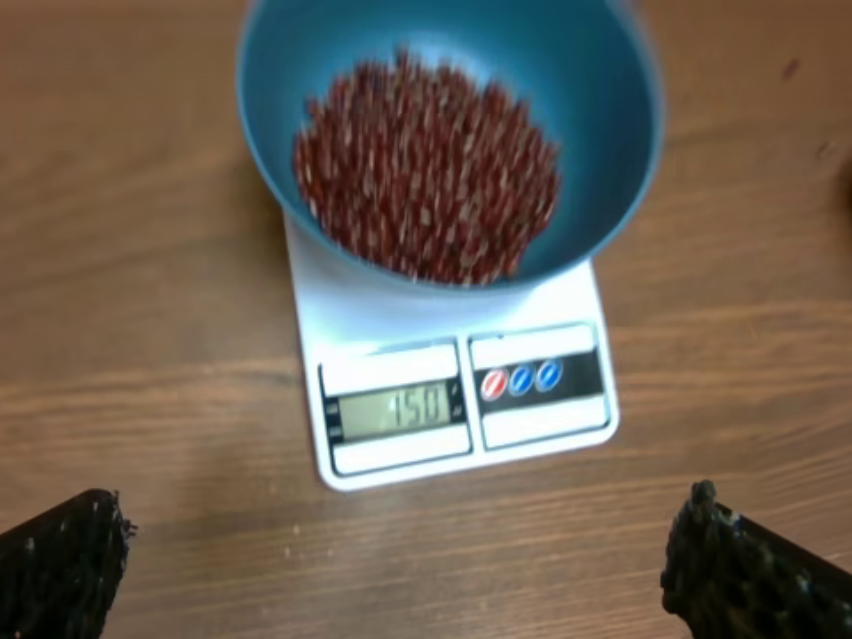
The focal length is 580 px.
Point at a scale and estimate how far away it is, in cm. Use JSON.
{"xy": [462, 380], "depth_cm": 28.4}
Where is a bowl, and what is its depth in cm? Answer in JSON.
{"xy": [560, 47], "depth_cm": 27.1}
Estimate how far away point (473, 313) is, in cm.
28.8
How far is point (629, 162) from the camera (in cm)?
24.3
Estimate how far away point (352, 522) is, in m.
0.280
